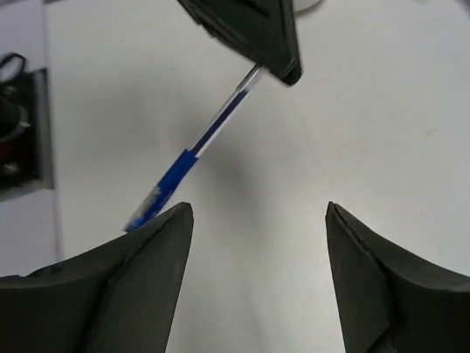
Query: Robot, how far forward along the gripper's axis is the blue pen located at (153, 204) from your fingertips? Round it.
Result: around 3 cm
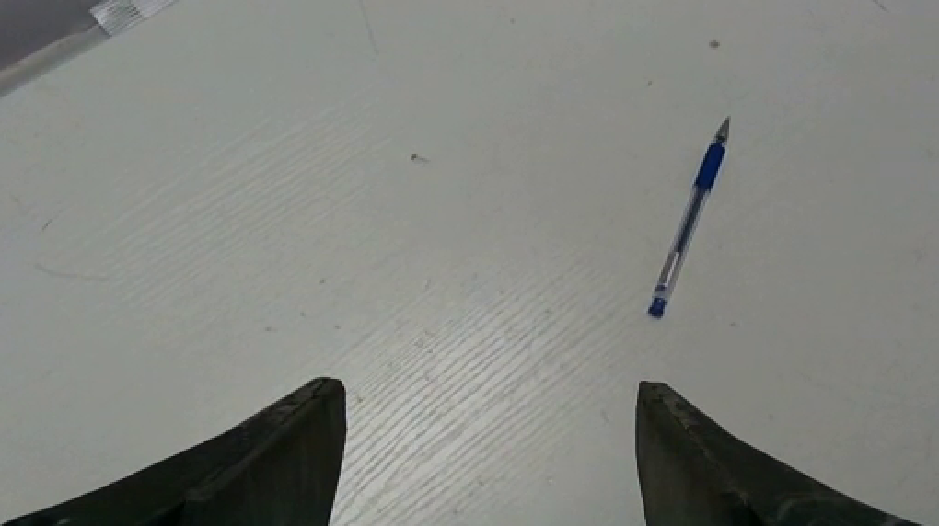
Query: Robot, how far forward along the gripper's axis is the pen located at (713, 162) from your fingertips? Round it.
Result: around 26 cm
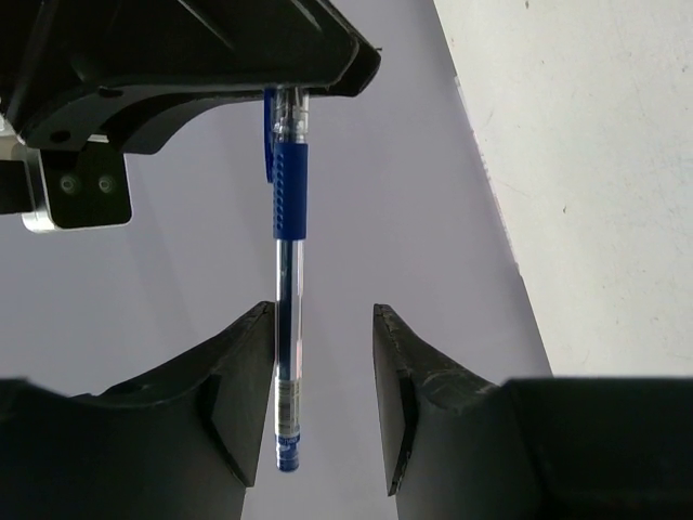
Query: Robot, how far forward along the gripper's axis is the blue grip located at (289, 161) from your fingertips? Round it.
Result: around 2 cm
